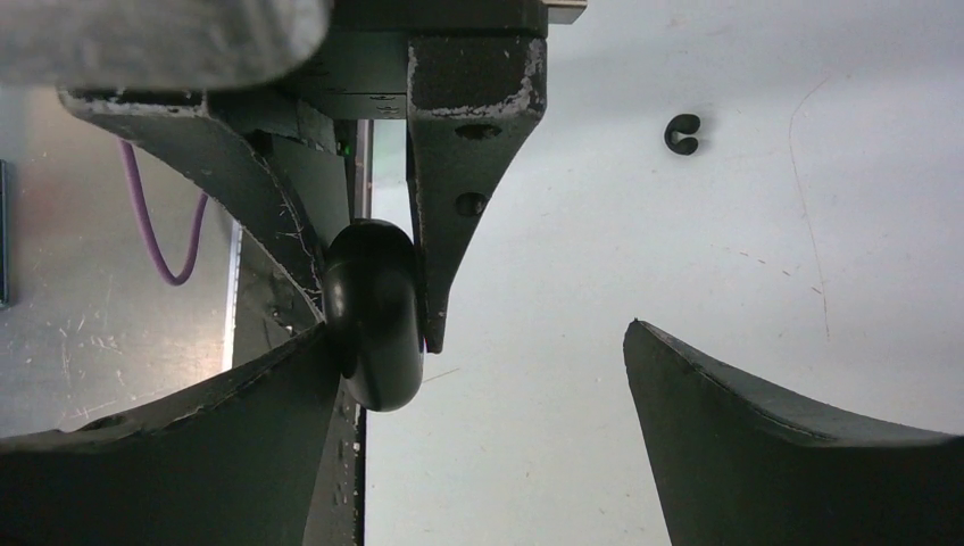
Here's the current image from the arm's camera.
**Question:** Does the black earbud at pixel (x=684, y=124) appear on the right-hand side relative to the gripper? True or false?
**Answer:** True.

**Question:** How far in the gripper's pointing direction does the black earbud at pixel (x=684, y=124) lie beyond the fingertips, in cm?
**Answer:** Approximately 20.0 cm.

